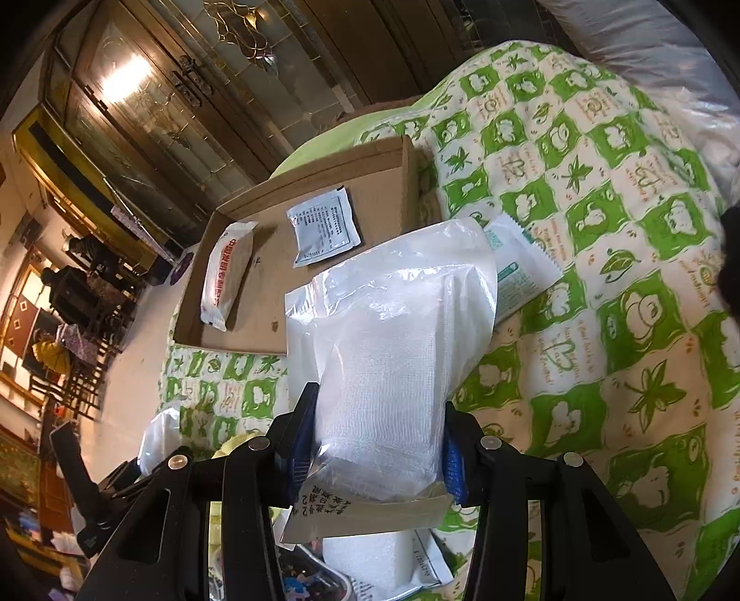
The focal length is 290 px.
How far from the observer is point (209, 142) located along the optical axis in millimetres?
1105

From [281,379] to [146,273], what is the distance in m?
2.84

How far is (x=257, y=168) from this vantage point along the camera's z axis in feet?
4.09

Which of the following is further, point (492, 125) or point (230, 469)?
point (492, 125)

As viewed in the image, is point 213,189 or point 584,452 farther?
point 213,189

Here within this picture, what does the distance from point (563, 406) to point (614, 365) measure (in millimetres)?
34

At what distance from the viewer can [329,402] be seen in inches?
3.82

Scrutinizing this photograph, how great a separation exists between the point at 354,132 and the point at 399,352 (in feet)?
1.24

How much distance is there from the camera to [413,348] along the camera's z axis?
3.90 inches

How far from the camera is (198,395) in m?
0.28

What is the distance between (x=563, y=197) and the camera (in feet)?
0.50

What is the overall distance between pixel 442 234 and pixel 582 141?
0.465ft

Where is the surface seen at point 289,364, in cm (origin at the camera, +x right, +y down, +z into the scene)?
(-4.4, 2.5, 14.2)

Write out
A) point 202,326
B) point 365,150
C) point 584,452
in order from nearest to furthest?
point 584,452 < point 365,150 < point 202,326

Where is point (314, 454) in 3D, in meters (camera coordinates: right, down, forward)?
(-0.019, 0.045, 0.084)

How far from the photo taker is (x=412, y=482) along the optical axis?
0.08 meters

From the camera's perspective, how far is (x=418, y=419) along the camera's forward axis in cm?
8.6

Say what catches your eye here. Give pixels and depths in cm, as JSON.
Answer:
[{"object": "similar gauze bag", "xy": [393, 342], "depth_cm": 10.2}]
